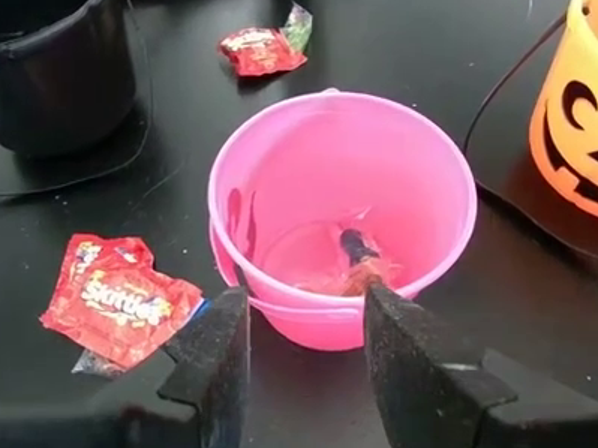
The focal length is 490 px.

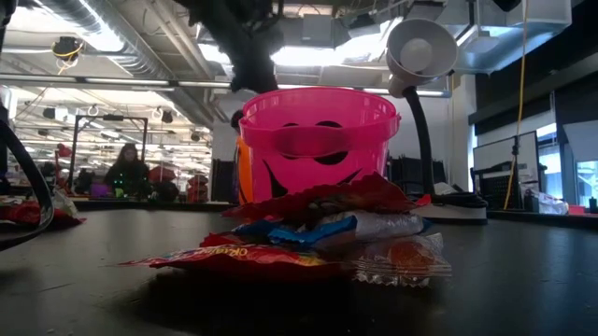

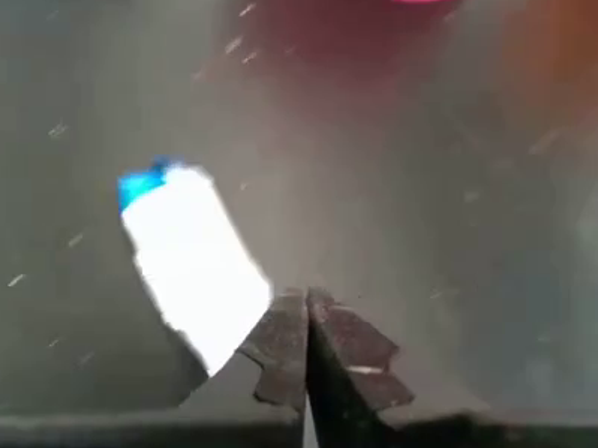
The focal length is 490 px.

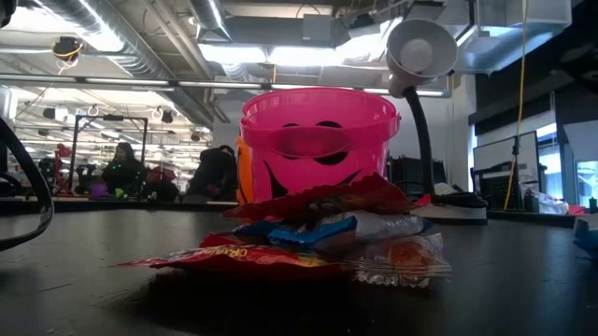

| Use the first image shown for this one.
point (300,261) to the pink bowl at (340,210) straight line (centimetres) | 5 |
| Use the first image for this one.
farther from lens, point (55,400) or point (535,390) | point (55,400) |
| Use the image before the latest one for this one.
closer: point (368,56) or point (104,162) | point (104,162) |
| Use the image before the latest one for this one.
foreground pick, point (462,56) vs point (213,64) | point (213,64) |
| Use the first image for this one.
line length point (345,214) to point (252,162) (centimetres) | 9 |
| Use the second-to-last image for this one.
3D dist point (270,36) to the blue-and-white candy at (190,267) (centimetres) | 11 |
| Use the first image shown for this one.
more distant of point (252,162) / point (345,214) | point (345,214) |
